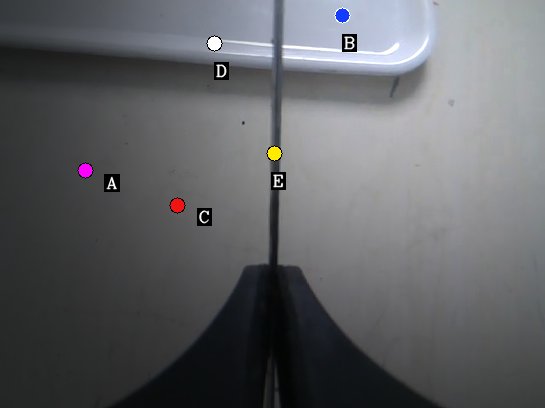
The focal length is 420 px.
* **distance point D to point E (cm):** 6.8
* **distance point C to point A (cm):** 4.5
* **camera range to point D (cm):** 22.1
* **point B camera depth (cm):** 23.7
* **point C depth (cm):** 19.5
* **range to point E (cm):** 20.7
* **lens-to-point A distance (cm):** 19.5
